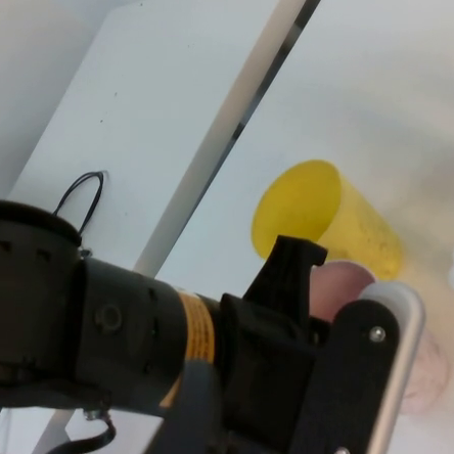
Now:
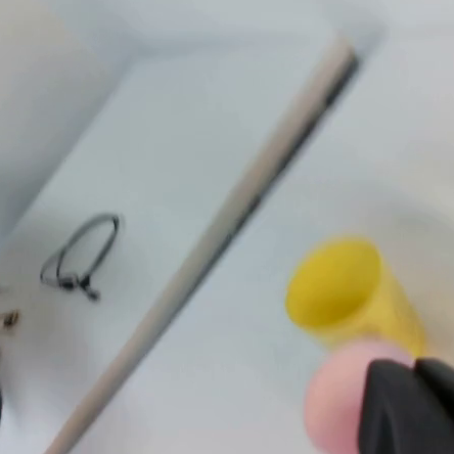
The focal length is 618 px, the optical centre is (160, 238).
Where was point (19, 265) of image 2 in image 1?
hidden
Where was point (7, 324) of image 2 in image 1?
hidden
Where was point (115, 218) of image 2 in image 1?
[99, 175]
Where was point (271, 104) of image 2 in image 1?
[240, 32]
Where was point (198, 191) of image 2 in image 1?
[177, 134]
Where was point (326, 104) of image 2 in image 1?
[300, 28]
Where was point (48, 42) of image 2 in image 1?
[18, 0]
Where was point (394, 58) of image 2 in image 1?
out of view
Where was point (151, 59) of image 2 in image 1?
[123, 3]
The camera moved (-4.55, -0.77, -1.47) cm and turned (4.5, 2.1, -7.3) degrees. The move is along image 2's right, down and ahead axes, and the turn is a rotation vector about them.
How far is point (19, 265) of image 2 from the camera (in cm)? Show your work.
Same point in image 1: hidden, so can't triangulate
Depth ≈ 107.1 cm
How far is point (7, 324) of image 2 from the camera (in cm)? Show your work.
Same point in image 1: hidden, so can't triangulate
Depth ≈ 96.9 cm
